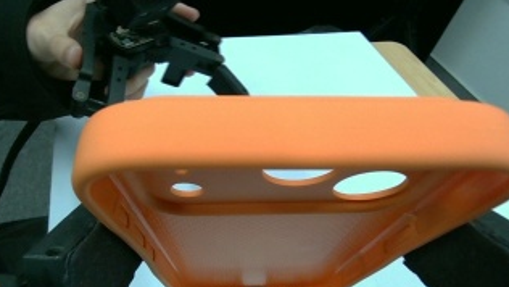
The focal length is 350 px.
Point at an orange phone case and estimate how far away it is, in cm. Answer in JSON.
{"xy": [198, 160], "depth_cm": 4.7}
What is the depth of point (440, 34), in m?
1.363
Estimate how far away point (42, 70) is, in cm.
30.7
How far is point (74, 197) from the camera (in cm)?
34.7
